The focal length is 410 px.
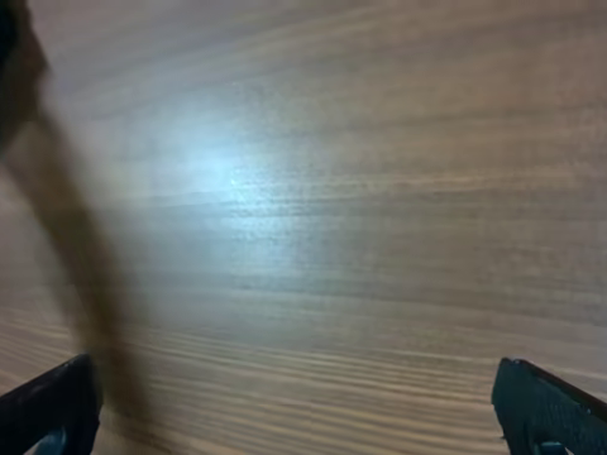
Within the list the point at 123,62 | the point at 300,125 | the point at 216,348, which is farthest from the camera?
the point at 123,62

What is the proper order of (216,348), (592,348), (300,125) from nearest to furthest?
(592,348) → (300,125) → (216,348)

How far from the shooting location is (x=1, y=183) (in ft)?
1.722

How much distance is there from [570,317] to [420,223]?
113 mm

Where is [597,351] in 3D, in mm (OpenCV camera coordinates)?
(184, 78, 253)

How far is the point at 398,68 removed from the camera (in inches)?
12.34

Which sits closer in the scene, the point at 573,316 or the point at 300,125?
the point at 573,316

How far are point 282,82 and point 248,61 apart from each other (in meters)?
0.043

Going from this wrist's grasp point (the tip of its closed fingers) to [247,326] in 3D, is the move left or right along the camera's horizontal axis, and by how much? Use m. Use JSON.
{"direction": "left", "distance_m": 0.050}

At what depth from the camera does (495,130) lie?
283 millimetres

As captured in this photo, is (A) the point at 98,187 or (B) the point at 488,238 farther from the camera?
(A) the point at 98,187

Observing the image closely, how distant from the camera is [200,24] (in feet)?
1.305

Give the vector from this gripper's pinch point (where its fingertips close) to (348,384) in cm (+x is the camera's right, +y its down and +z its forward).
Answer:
(3.5, 8.9, 22.6)

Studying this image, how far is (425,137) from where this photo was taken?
30.3 centimetres

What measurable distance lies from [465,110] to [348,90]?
0.093 meters

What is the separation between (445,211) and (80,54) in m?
0.442

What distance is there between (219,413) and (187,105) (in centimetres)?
29.2

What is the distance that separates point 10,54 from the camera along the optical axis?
527 mm

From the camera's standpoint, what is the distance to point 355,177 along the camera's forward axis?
1.064ft

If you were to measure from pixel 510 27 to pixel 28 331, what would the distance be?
0.583 metres

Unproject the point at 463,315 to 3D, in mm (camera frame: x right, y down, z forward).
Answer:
(113, 62, 287)

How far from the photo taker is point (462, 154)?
29.1cm

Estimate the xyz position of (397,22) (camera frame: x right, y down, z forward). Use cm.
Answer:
(7.3, -15.9, 31.5)

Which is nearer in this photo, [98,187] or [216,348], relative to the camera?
[216,348]

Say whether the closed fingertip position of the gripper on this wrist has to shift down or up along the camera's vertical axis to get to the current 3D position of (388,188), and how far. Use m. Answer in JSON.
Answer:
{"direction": "up", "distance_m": 0.064}

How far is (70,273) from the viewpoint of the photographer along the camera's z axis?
1.520ft

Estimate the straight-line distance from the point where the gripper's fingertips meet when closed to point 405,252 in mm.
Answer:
225
